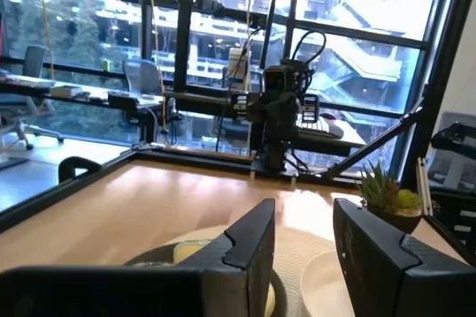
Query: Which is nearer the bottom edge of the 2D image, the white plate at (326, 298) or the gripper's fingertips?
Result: the white plate at (326, 298)
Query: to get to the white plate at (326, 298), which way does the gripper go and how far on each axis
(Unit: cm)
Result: 4.6 cm to the right, then 22.5 cm down, then 17.8 cm forward
